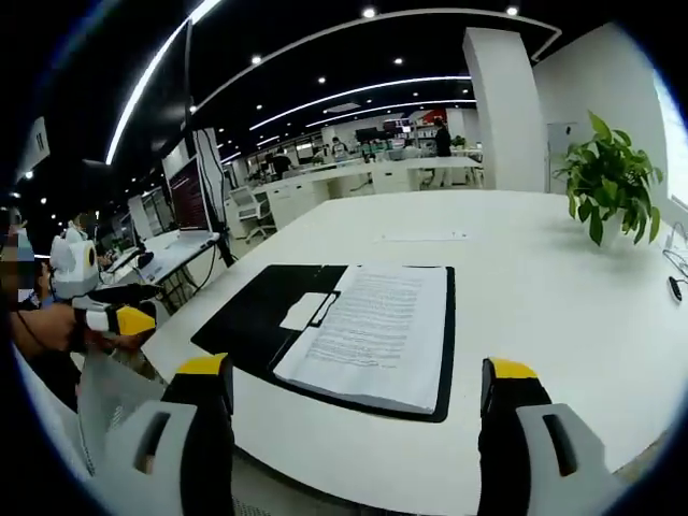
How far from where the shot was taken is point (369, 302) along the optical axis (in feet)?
1.250

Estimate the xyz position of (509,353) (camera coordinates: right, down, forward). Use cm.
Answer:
(20.7, 11.9, 23.2)

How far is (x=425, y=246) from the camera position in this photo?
542 millimetres

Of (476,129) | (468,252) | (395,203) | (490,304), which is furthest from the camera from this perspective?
(476,129)

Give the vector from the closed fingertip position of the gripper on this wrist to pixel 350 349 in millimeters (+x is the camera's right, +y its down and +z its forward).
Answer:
(-6, 57, 169)

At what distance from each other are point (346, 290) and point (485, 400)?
0.369 metres

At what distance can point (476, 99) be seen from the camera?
6.873 feet

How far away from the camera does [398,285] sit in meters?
0.410

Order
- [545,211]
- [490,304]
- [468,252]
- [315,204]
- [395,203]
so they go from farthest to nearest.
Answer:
[315,204] → [395,203] → [545,211] → [468,252] → [490,304]

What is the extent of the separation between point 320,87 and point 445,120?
12.188ft

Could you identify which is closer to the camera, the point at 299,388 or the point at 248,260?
the point at 299,388

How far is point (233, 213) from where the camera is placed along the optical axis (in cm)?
314.2

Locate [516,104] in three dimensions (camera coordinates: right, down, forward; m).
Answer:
(1.884, -1.825, 1.601)

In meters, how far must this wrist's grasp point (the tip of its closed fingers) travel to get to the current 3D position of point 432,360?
0.167

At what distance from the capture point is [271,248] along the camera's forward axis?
752mm

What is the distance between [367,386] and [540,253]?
49.2cm

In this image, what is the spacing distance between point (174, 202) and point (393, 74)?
5.142 m

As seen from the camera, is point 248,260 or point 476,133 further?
point 476,133

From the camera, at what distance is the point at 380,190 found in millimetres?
2421

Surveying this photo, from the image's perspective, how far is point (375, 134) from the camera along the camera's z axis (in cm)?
495.6

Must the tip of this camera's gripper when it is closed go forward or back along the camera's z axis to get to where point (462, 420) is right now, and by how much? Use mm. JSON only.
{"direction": "forward", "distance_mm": 53}

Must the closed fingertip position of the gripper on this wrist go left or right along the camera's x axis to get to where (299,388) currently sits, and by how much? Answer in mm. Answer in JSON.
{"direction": "left", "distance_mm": 74}

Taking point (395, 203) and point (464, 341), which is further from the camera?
point (395, 203)

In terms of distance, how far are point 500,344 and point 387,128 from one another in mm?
5285

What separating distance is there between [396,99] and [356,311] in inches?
270.49

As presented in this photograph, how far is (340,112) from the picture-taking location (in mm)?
5422

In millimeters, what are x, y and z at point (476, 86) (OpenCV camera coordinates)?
(1574, -2246, 1895)
